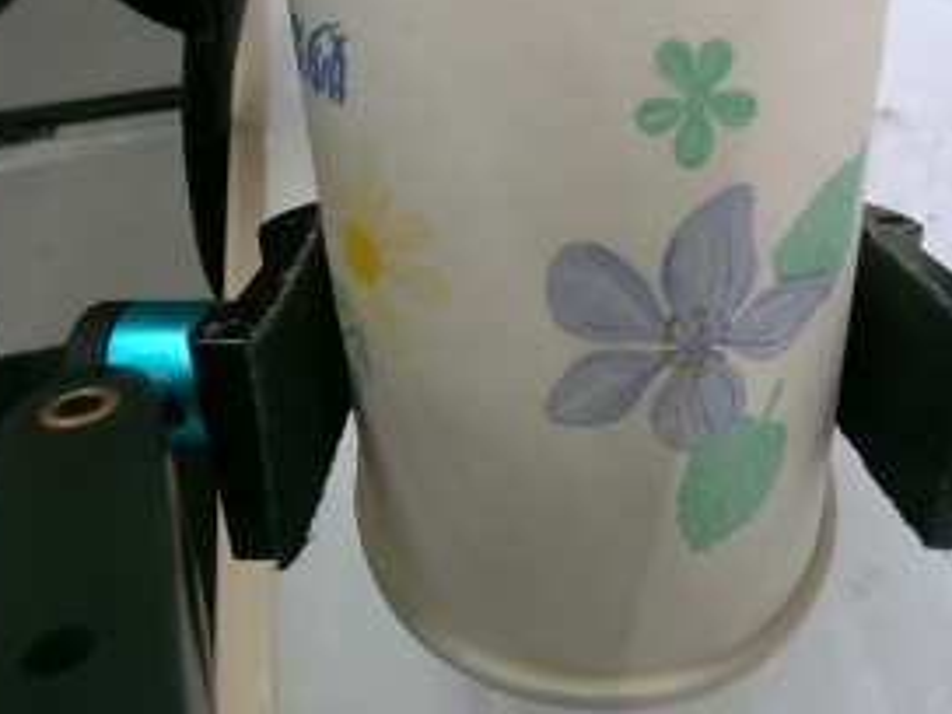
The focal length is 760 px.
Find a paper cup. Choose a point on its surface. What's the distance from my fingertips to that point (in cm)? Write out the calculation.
Where the fingertips would meet: pixel (581, 337), depth ~ 11.2 cm
Paper cup: pixel (589, 40), depth ~ 6.0 cm
Ahead = object depth - fingertip depth = 6.0 - 11.2 = -5.2 cm
Right of the fingertips ~ -0.3 cm
Down from the fingertips ~ -2.7 cm
Straight-line distance = sqrt(ahead**2 + right**2 + down**2) = sqrt((-5.2)**2 + (-0.3)**2 + (-2.7)**2) = 5.9 cm
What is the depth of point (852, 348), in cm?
9.8
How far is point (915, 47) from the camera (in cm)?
28.2
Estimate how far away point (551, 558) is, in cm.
8.3
